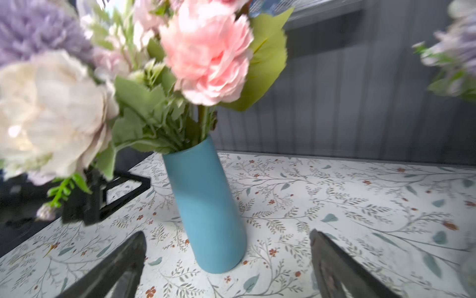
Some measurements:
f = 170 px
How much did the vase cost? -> Can't tell its price from a photo.
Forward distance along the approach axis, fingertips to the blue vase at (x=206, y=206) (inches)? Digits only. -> 4.5
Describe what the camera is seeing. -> A tilted blue vase of pink, white and purple flowers is over a white surface with a leaf and flower print, with dark gripper fingers at the bottom edge and a grey panel behind.
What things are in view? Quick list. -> A vase, a bunch of flowers, a leaf-print covering, dark gripper fingers, a grey panel and more blooms at the right edge.
